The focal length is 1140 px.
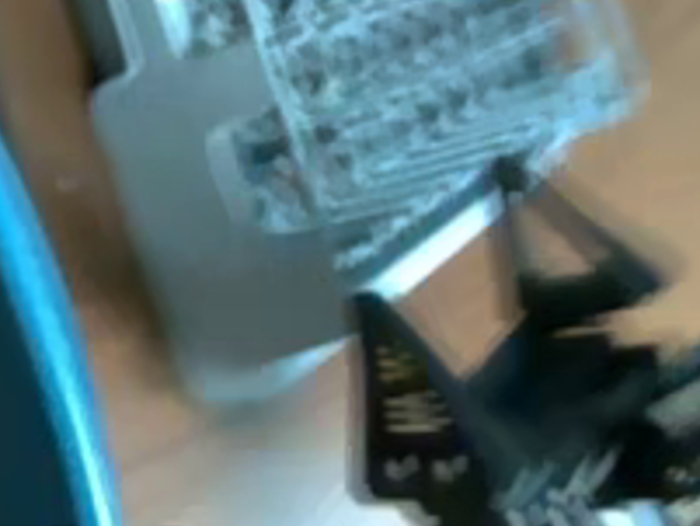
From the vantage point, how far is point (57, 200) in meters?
0.502

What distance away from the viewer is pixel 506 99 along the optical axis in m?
0.821

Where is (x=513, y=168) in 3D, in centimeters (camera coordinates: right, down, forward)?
(6.2, -3.8, 47.1)

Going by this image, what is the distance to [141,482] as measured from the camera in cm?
51.8

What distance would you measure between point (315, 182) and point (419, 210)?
15.7 centimetres

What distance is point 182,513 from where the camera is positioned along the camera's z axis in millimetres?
539

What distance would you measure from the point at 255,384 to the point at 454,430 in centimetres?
23.5

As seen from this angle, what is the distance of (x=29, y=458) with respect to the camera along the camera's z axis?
103 millimetres

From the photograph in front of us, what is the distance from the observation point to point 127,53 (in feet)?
1.692

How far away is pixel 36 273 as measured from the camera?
3.11 inches

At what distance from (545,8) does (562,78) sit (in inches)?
2.14

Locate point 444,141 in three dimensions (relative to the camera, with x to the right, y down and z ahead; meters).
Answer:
(0.055, -0.078, 0.742)

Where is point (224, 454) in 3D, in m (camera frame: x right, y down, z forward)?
(-0.065, 0.096, 0.577)

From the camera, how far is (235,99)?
0.502 metres

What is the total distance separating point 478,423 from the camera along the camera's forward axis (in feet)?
1.271

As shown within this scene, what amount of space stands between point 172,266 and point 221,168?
0.058m
